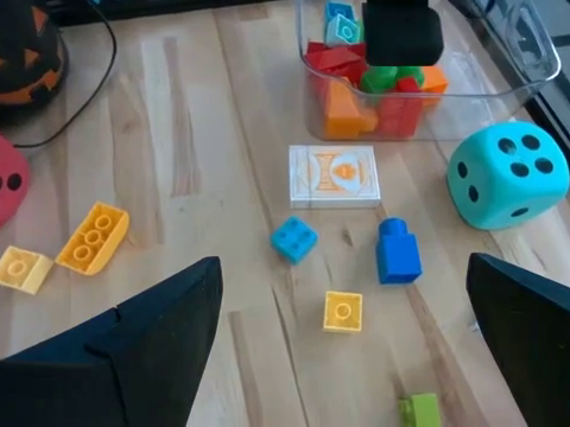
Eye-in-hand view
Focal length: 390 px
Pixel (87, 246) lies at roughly 359 millimetres from the camera.
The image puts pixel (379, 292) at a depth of 359 millimetres.
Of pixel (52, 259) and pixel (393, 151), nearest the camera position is pixel (52, 259).
